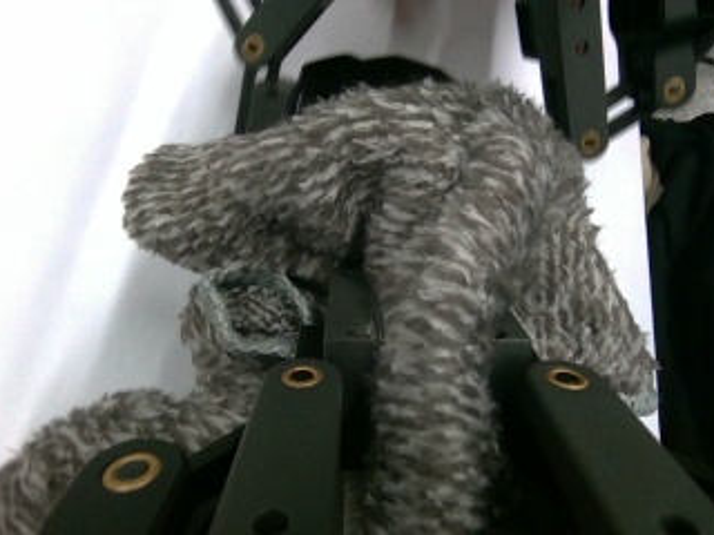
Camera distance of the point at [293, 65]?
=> 17.9 centimeters
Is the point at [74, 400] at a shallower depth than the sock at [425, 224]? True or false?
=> False
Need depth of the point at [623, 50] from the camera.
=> 12.0 centimeters
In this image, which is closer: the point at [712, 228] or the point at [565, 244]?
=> The point at [565, 244]
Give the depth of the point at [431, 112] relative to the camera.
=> 8.5 centimeters
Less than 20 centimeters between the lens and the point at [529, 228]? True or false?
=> True
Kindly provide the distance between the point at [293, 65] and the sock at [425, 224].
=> 12.6 centimeters
